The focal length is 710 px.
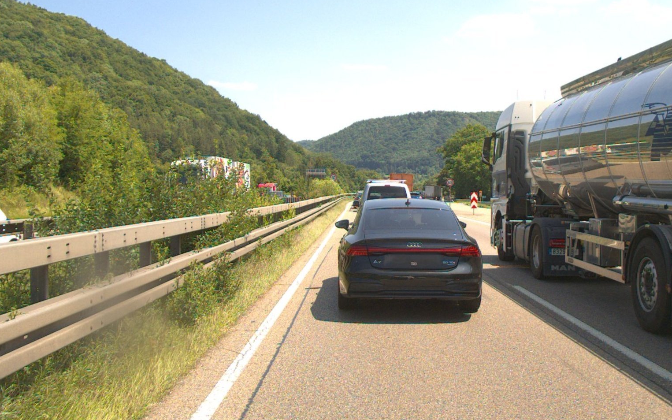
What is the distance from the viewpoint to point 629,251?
989 cm

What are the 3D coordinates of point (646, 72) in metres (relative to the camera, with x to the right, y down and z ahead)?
(4.17, -1.76, 9.28)

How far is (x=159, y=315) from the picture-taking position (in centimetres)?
676

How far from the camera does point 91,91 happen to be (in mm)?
74780

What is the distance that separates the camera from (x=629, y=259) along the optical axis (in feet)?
32.4

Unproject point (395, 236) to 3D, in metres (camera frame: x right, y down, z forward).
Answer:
(0.69, 0.29, 8.27)

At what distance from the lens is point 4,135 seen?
176 ft

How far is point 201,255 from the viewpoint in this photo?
8.79 m

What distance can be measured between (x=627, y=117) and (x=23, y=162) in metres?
51.6

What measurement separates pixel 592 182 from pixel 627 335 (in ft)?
12.9

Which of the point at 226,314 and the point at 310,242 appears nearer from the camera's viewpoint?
the point at 226,314

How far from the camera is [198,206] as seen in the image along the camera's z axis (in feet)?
33.3

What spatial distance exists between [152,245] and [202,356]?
2.21m

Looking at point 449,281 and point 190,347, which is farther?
point 449,281

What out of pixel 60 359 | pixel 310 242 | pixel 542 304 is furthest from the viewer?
pixel 310 242

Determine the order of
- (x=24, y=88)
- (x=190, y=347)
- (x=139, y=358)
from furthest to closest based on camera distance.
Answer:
(x=24, y=88) → (x=190, y=347) → (x=139, y=358)

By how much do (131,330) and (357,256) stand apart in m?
2.98

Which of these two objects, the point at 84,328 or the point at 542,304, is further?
the point at 542,304

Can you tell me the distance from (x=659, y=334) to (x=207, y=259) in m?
5.61

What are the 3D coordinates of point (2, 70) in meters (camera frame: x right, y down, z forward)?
(-24.78, -9.92, 54.38)

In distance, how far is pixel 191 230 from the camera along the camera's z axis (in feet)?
33.2

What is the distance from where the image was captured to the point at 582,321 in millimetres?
8333

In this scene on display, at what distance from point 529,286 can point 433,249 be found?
3.92m
